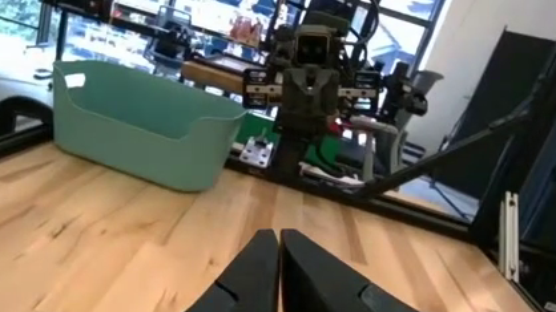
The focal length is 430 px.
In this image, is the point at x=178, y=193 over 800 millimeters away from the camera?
no
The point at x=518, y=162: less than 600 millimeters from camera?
no
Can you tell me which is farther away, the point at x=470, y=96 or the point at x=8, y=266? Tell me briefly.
The point at x=470, y=96, I'd say.
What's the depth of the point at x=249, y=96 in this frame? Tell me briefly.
Looks like 596 millimeters.
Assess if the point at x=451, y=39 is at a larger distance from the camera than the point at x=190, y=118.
yes
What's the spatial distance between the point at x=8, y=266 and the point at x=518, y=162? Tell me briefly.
About 739 millimeters, straight-line.
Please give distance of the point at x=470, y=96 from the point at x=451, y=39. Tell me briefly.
609 millimeters
